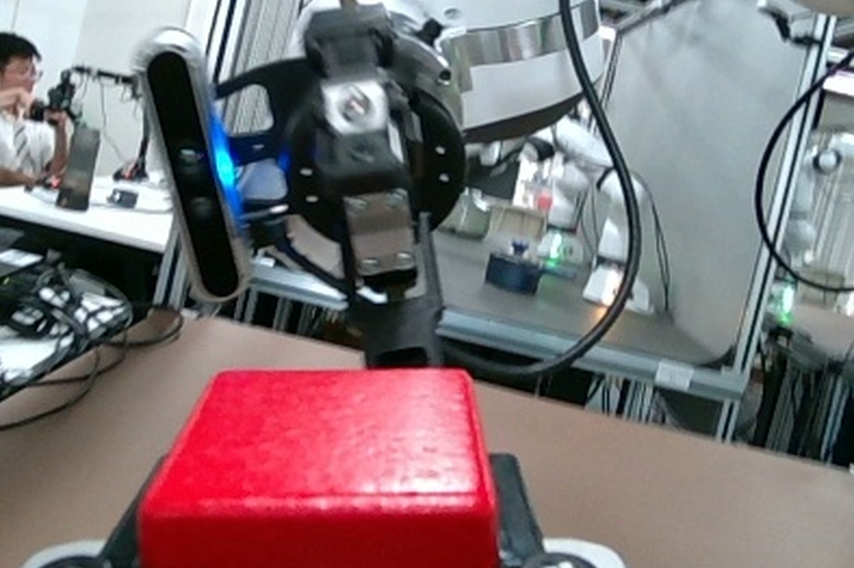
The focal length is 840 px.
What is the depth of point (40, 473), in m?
0.729
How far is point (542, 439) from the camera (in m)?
1.138
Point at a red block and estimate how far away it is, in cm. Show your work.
Pixel: (321, 501)
Endpoints: (139, 530), (495, 530)
Apparent span = 495 − 139 = 356 px
True span ≈ 4.9 cm
Distance = focal length × true span / apparent span = 840 × 4.9 / 356 = 11.6 cm
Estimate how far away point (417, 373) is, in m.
0.156
